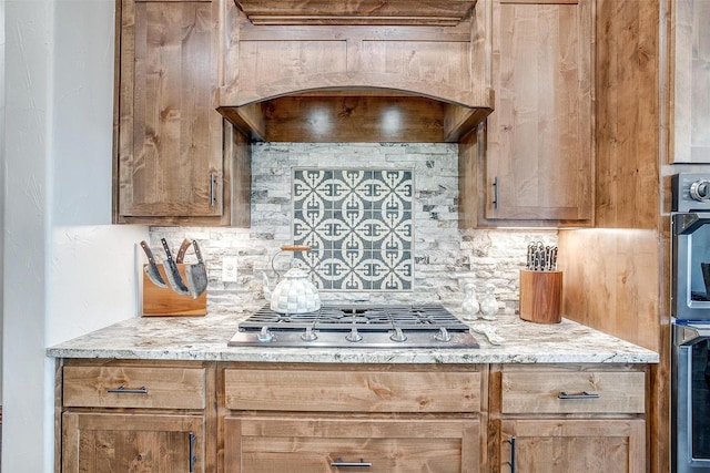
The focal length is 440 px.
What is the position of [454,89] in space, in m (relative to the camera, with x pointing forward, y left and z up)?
(1.62, -0.37, 0.55)

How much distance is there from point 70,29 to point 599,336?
234cm

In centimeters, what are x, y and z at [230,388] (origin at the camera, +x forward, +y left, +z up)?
(152, 43, -53)

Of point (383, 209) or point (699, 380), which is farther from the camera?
point (383, 209)

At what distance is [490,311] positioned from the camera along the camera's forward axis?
2033 mm

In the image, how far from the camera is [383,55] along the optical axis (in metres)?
1.69

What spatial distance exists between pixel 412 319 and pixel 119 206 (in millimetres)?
1337

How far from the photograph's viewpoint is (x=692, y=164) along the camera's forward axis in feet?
4.75

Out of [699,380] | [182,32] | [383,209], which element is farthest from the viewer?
[383,209]

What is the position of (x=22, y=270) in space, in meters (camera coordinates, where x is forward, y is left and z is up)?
(1.53, 1.16, -0.12)

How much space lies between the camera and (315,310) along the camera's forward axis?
78.7 inches

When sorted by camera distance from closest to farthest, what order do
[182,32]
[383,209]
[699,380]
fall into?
[699,380] < [182,32] < [383,209]

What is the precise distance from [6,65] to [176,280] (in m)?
1.03

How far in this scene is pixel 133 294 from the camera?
2.06 meters

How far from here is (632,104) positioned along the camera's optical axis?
5.22 ft

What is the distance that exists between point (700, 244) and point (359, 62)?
133cm

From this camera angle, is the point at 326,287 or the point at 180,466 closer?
the point at 180,466

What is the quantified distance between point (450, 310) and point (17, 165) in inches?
74.8

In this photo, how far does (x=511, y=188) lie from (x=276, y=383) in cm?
120

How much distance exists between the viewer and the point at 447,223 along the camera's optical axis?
2238 millimetres

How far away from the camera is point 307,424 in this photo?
1503mm

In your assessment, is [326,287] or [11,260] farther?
[326,287]

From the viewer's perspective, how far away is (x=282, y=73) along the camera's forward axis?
1.68 m
